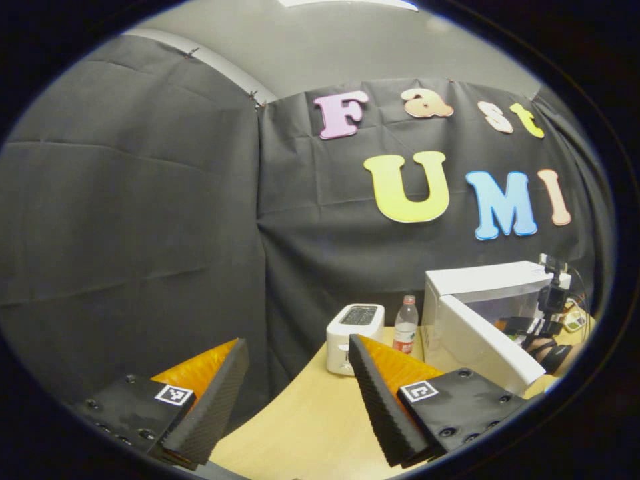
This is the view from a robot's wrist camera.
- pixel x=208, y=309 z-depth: 0.590 m.
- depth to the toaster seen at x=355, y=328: 0.481 m.
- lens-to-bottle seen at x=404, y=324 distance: 0.526 m.
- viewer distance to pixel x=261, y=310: 0.834 m.
